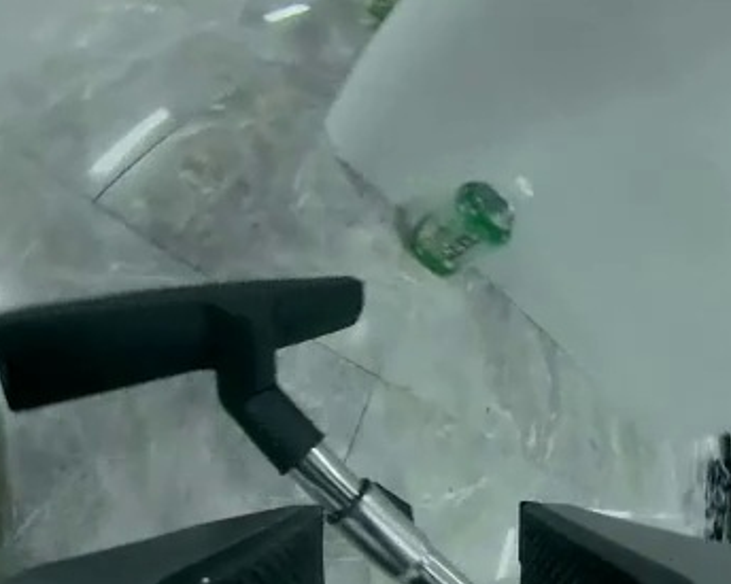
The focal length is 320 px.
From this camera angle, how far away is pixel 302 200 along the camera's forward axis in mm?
470

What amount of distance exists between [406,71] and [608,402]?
3.152 ft

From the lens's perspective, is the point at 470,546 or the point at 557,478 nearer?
the point at 470,546

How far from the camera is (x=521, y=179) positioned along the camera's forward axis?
1.305ft

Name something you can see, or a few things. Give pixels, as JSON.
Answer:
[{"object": "nozzle", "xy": [164, 340]}]

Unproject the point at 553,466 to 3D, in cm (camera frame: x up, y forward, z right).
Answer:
(-35.4, 52.3, 38.1)

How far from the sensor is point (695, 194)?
0.32 m

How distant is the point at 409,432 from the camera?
0.41 metres

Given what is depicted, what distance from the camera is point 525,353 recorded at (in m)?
0.60

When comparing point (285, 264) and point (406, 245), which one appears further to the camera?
point (406, 245)

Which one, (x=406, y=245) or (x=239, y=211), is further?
(x=406, y=245)

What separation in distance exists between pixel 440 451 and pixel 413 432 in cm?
5.7

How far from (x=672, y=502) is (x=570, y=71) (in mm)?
1744

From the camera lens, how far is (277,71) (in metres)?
0.55

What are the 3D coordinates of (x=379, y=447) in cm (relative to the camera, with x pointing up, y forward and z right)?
(-19.5, 37.7, 1.3)

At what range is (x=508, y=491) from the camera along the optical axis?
445mm

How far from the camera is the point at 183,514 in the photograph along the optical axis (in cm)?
25.5

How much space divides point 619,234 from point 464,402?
383mm
